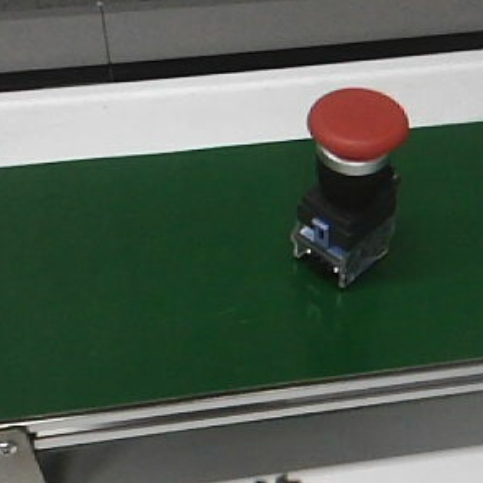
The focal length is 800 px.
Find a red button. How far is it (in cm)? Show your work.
Pixel: (357, 122)
Edges: (308, 124), (408, 124)
Size in pixels = 408 - 308 = 100 px
True size ≈ 3.6 cm
Depth = focal length · true size / size in pixels = 800 · 3.6 / 100 = 28.8 cm
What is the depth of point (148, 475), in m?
0.37
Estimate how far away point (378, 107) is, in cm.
29.3
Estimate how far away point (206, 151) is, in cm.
40.2
